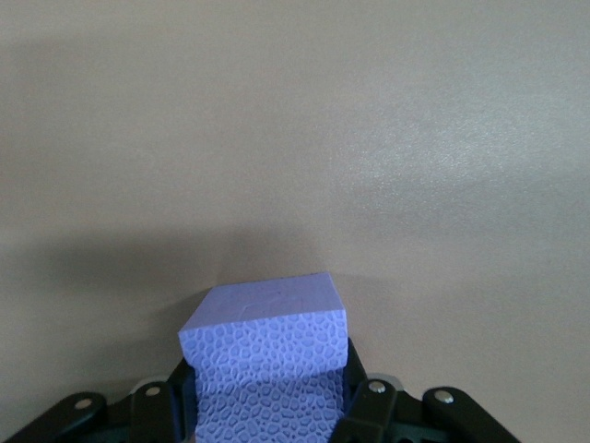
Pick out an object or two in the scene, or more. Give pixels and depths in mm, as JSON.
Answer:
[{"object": "purple foam cube", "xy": [268, 365], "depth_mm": 123}]

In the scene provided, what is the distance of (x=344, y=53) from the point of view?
179mm

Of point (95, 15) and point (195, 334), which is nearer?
point (195, 334)

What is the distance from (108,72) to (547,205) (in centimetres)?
23.5

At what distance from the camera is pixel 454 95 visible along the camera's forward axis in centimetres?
18.0

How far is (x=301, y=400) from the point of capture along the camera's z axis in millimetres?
123

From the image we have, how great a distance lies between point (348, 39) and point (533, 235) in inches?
5.45

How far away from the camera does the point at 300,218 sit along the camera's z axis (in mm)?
183

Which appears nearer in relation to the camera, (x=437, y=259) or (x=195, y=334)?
(x=195, y=334)

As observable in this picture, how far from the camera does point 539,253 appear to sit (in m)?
0.184

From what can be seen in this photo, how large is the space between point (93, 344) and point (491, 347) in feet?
0.685

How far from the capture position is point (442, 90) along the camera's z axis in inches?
7.10

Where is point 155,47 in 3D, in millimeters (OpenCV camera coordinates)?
(-72, -89, 179)

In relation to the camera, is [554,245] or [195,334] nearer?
[195,334]

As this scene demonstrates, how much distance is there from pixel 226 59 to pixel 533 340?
0.215 m

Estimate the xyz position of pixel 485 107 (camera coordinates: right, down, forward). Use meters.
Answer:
(0.096, -0.059, 0.181)

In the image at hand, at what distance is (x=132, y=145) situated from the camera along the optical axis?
0.594 feet

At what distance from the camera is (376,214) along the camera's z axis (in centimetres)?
18.3
